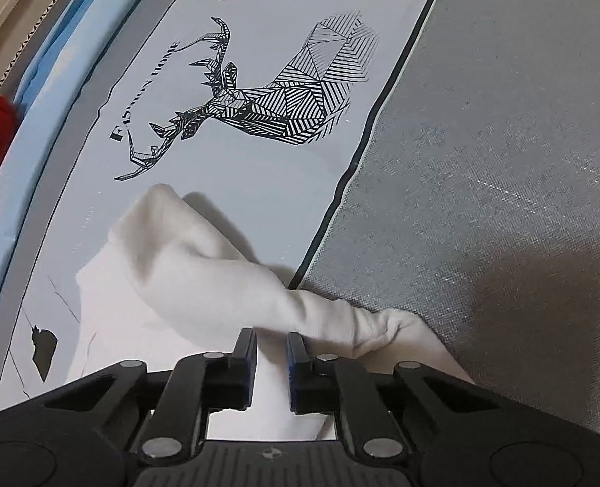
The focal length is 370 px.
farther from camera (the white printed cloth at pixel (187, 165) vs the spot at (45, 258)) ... the spot at (45, 258)
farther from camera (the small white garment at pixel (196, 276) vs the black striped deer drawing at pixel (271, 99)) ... the black striped deer drawing
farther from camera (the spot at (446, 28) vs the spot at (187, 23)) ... the spot at (187, 23)
